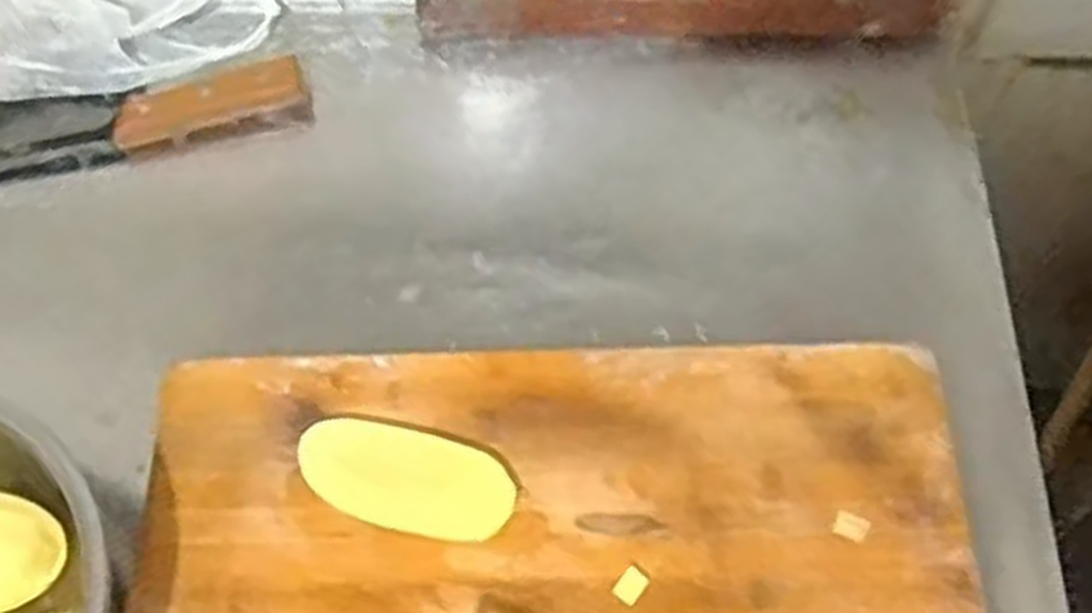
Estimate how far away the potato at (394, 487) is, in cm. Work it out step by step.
Opposite edges: (296, 456), (515, 504)
Physical span ≈ 11.8 cm
Span in pixels = √((515 - 296)² + (504 - 456)²) = 224 px
Focal length ≈ 1090 px
Distance from the camera = focal length × physical span / span in pixels = 1090 × 11.8 / 224 = 57.4 cm
